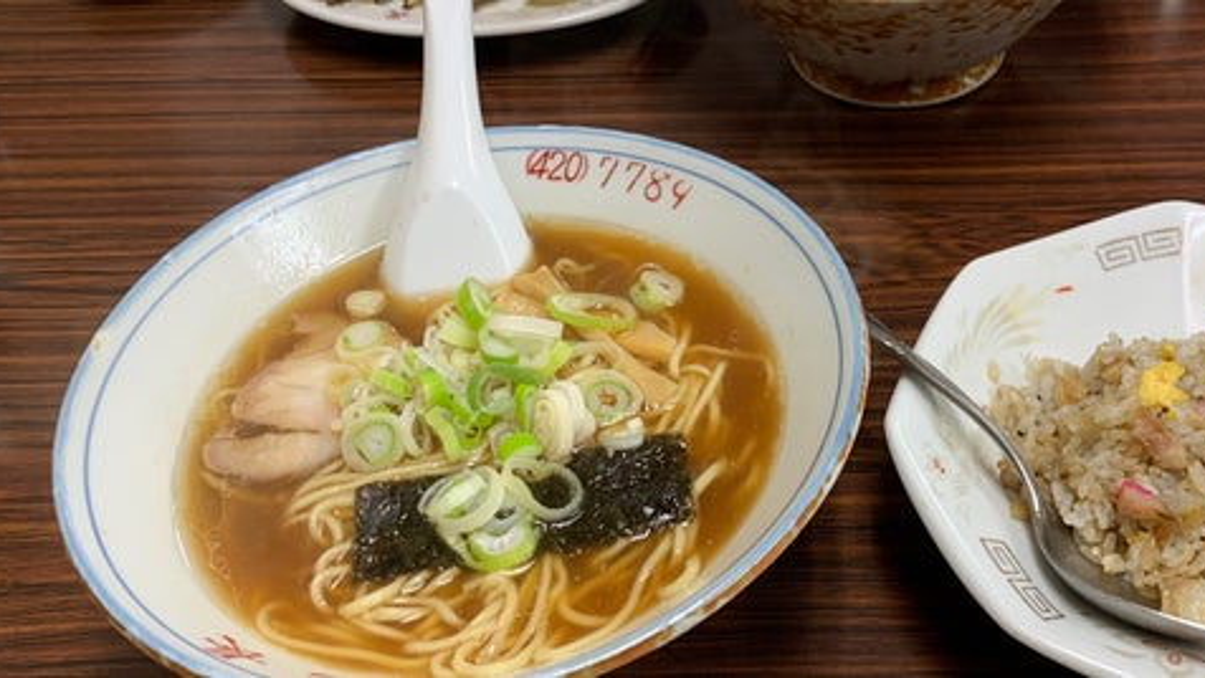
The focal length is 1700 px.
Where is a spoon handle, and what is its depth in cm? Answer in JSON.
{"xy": [965, 408], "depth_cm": 45.4}
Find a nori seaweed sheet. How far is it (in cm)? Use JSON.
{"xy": [601, 519], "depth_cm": 43.0}
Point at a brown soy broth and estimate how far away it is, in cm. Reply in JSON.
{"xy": [287, 552], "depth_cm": 43.2}
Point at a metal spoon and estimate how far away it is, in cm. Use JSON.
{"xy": [1059, 532], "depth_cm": 43.9}
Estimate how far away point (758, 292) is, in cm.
47.7
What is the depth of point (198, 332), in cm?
46.6
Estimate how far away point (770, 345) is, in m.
0.470
